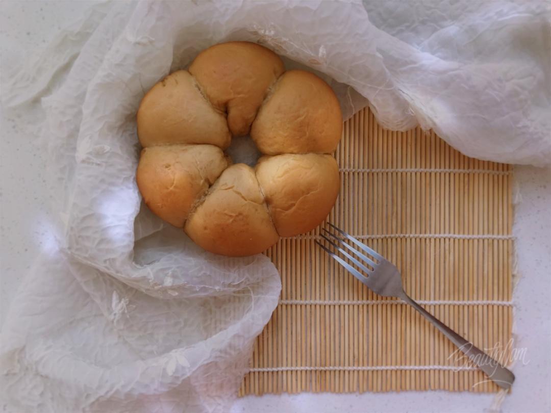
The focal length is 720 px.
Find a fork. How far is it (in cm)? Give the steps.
Position in the image: (393, 288)
Endpoints: (322, 228), (510, 384)
Size in the image = sqrt((510 - 322)^2 + (384 - 228)^2) = 244 px
True size ≈ 19.3 cm
Distance = focal length * true size / size in the image = 720 * 19.3 / 244 = 57.0 cm
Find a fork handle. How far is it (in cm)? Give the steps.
Position in the image: (469, 350)
Endpoints: (403, 295), (511, 384)
Size in the image = sqrt((511 - 403)^2 + (384 - 295)^2) = 140 px
True size ≈ 11.3 cm
Distance = focal length * true size / size in the image = 720 * 11.3 / 140 = 58.1 cm
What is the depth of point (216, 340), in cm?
55.1
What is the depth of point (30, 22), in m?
0.564
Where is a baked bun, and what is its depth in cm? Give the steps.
Position in the image: (208, 129)
Endpoints: (143, 100), (334, 200)
Size in the image = sqrt((334 - 143)^2 + (200 - 100)^2) = 216 px
True size ≈ 15.8 cm
Distance = focal length * true size / size in the image = 720 * 15.8 / 216 = 52.7 cm
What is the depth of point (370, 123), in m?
0.576
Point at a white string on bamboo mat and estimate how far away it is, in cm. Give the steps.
Position in the image: (390, 303)
Endpoints: (279, 301), (512, 303)
Size in the image = sqrt((512 - 279)^2 + (303 - 301)^2) = 233 px
True size ≈ 18.9 cm
Distance = focal length * true size / size in the image = 720 * 18.9 / 233 = 58.4 cm
